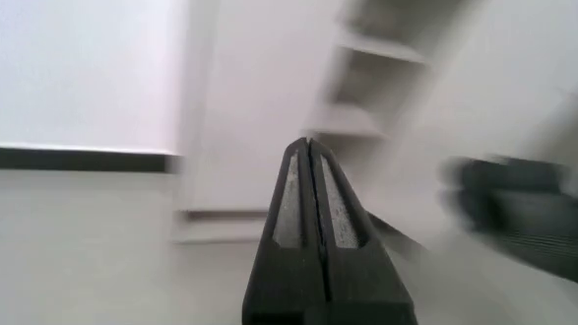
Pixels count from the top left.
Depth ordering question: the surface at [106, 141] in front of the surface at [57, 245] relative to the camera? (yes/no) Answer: no
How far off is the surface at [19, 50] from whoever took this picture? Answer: about 69.1 cm
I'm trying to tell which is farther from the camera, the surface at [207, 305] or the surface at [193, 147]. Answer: the surface at [207, 305]
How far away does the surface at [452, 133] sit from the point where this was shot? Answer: about 76.0 cm
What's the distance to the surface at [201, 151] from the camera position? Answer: about 66.9 cm
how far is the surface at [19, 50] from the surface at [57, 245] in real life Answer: about 46.4 cm
